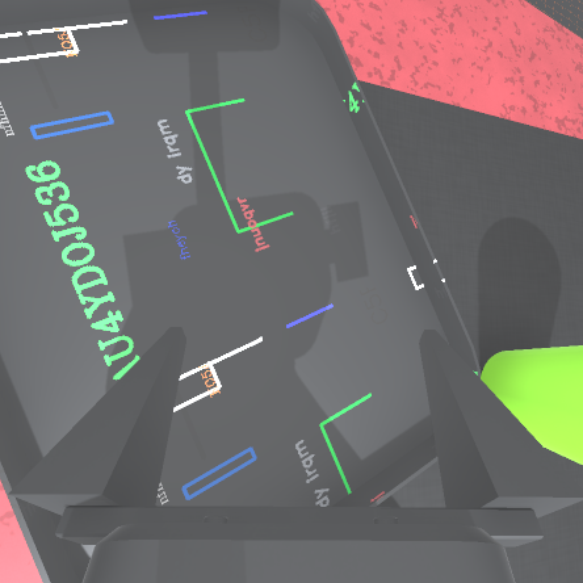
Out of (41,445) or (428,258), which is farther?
(428,258)

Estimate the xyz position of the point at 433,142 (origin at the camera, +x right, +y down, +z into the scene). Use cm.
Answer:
(10.5, -11.0, 24.6)

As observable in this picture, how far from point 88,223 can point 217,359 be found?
0.094 meters

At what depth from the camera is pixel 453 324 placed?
8.49 inches

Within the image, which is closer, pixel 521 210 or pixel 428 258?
pixel 428 258

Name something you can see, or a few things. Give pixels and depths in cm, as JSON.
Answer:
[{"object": "tray", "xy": [192, 219], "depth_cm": 19.1}]

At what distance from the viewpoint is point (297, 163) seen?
0.695ft

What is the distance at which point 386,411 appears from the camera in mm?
210

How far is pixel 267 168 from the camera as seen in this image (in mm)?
206

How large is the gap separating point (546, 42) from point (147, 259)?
15.26 inches

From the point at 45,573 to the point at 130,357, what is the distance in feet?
0.279

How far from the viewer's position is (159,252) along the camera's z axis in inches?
7.29

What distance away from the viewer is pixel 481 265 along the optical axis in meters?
0.245

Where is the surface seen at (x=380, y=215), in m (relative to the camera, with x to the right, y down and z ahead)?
(0.059, -0.050, 0.224)

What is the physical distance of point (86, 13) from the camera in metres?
0.186

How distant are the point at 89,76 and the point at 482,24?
0.997ft

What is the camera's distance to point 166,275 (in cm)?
18.5
